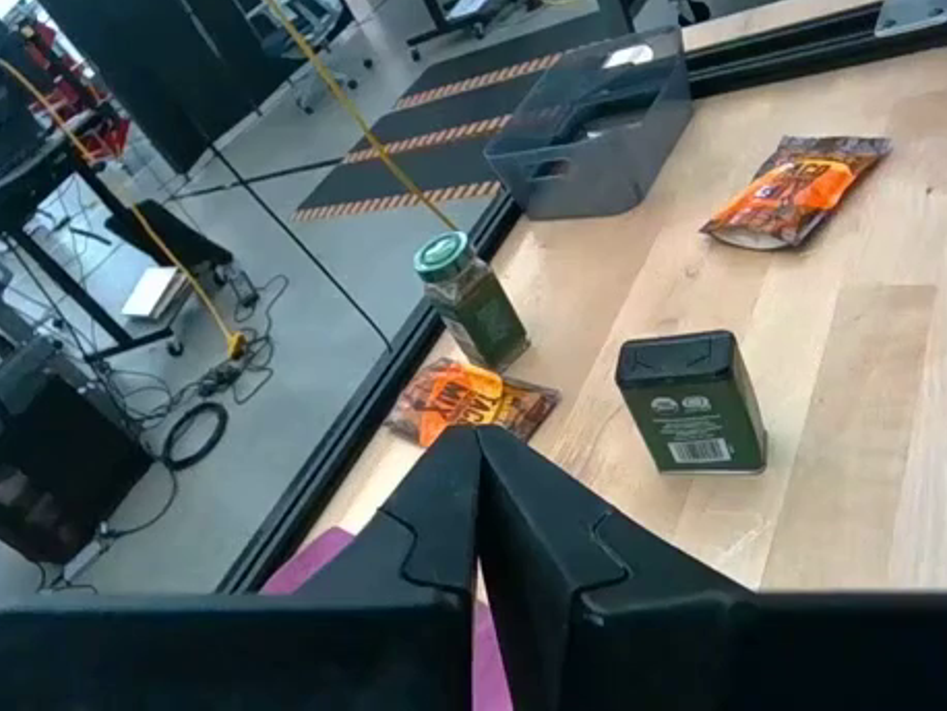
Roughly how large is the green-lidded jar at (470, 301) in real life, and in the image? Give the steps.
True span: about 11.2 cm
Opposite edges: (434, 241), (508, 363)
Apparent span = sqrt((508 - 434)^2 + (363 - 241)^2) = 143 px
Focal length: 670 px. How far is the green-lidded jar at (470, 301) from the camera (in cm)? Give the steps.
Depth = focal length * true span / apparent span = 670 * 11.2 / 143 = 52.5 cm
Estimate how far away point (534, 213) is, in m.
0.66
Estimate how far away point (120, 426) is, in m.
2.45
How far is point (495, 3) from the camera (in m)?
4.43
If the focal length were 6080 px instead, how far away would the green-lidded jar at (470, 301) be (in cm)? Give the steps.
Depth = focal length * true span / apparent span = 6080 * 11.2 / 143 = 476.2 cm
